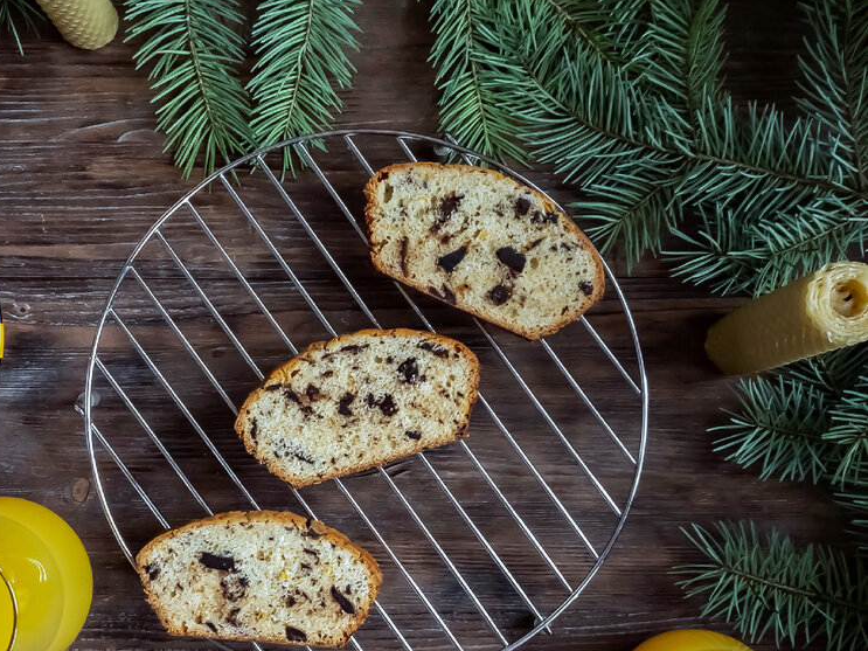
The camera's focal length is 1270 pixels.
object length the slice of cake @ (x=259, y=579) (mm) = 118
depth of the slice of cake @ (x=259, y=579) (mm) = 630
